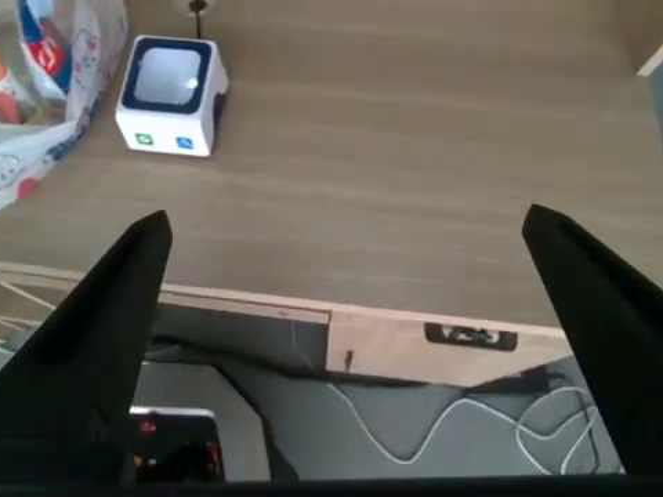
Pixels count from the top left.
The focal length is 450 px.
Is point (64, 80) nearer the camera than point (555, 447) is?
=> Yes
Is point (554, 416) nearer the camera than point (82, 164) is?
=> No
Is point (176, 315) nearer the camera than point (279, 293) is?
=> No
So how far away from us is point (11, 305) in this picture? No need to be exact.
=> Approximately 103 centimeters
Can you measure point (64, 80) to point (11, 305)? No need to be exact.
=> Approximately 81 centimeters
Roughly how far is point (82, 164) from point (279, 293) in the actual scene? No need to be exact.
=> Approximately 27 centimeters
